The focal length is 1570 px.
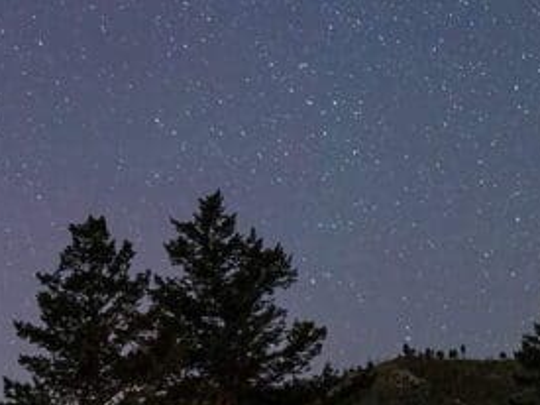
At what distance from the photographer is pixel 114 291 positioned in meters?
37.2

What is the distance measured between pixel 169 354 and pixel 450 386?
36.6 meters

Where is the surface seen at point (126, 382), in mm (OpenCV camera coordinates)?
(-3353, 4202, 36755)

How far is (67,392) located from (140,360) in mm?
1852

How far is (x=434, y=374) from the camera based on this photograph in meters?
73.4

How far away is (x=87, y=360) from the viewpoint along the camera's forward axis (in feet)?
119

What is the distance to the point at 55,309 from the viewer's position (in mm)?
36738

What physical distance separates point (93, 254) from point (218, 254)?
3.66 metres

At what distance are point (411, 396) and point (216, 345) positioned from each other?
1282 inches

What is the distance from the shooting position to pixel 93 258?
37.3m

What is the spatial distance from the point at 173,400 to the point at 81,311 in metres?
3.00

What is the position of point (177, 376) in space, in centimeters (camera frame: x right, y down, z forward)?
(-222, 418, 3776)

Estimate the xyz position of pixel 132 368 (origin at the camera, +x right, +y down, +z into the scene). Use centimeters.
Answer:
(-322, 388, 3678)

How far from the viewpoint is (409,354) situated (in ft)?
250

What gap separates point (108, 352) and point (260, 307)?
4633mm

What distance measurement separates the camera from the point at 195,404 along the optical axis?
35161 mm

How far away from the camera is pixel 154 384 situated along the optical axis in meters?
37.0

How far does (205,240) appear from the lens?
39588mm
